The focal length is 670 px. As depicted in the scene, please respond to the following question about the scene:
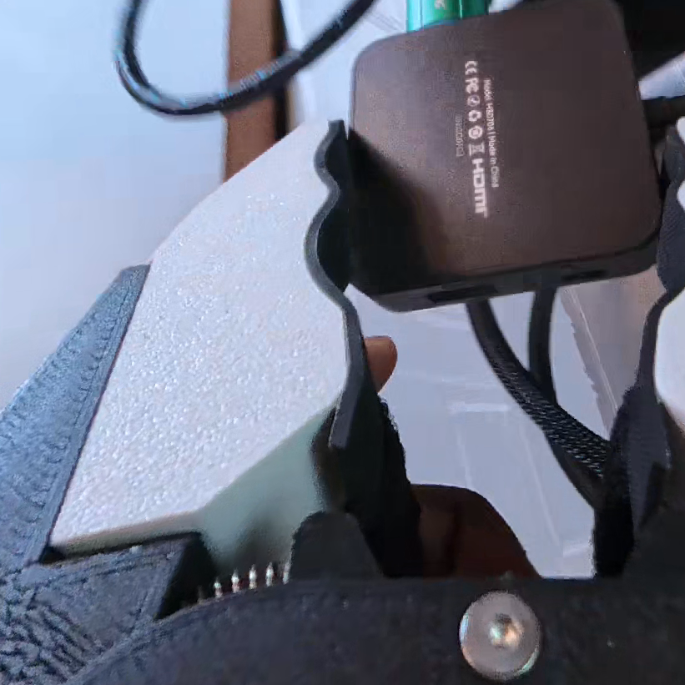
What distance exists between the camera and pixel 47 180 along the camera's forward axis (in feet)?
1.480

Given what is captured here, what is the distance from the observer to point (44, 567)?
72 mm

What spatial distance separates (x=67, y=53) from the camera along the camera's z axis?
46.8 centimetres

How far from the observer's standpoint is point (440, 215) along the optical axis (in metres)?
0.123

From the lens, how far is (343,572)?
64 millimetres

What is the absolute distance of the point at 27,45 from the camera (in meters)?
0.511

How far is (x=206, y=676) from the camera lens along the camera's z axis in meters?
0.058

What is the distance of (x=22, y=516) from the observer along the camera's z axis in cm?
7.6

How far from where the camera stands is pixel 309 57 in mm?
159
